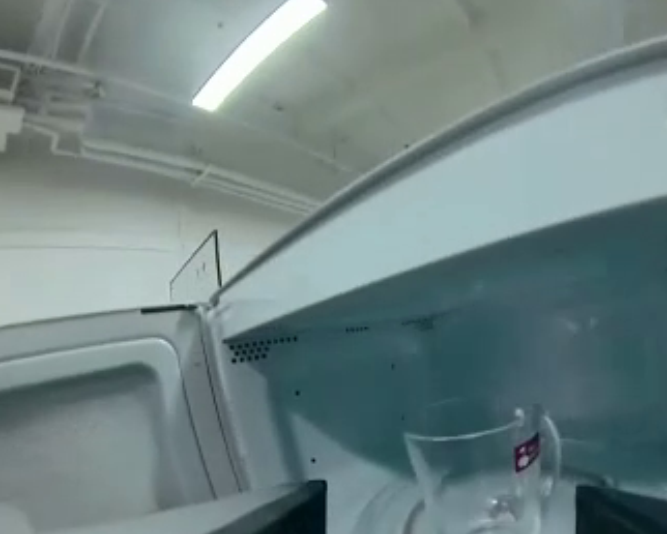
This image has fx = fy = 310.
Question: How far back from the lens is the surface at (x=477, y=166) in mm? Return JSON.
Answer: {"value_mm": 75}

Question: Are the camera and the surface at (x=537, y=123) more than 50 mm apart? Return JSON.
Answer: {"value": true}

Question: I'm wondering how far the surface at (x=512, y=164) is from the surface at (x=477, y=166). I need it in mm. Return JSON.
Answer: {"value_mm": 10}

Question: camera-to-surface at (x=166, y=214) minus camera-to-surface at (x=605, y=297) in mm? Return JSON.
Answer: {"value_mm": 3187}

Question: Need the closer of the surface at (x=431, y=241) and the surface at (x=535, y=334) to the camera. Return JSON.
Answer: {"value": "surface at (x=431, y=241)"}

